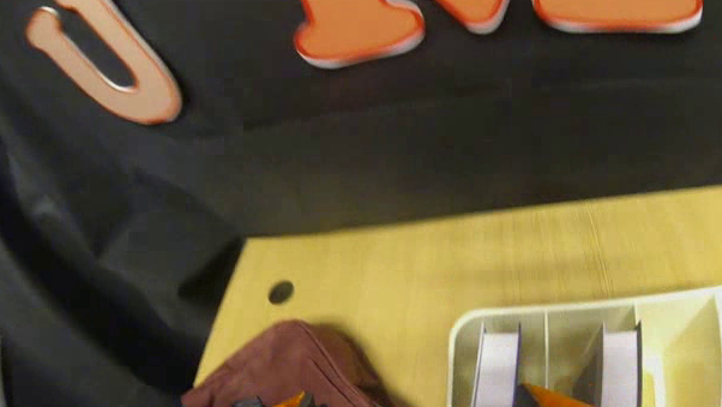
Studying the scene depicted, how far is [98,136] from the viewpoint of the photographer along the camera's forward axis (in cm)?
49.4

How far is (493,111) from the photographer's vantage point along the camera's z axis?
388mm

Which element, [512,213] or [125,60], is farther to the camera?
[512,213]

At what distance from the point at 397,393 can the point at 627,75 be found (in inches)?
20.79

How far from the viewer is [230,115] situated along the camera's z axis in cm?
43.7

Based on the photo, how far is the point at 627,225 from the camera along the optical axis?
0.49 meters

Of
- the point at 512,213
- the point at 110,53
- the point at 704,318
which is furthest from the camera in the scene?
the point at 512,213

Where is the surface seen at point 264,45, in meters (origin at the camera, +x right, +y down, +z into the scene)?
(-0.097, -0.177, 0.341)

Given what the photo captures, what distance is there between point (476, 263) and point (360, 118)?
312mm

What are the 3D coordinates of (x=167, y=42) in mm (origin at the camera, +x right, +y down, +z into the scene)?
(-209, -195, 339)

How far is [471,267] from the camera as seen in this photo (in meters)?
0.56

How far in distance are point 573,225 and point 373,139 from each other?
350 millimetres

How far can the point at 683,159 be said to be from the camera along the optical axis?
39.1 centimetres

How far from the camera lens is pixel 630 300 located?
275mm

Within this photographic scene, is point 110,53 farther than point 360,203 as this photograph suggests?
No

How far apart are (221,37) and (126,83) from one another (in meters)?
0.17

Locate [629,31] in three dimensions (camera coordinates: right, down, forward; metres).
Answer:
(0.238, -0.188, 0.257)

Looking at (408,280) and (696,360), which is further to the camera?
(408,280)

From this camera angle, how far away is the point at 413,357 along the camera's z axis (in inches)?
19.77

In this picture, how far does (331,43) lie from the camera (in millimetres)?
331

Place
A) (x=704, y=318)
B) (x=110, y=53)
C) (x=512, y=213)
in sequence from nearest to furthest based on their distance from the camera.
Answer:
1. (x=704, y=318)
2. (x=110, y=53)
3. (x=512, y=213)

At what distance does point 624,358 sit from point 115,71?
606 millimetres

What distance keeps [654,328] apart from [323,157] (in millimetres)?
463
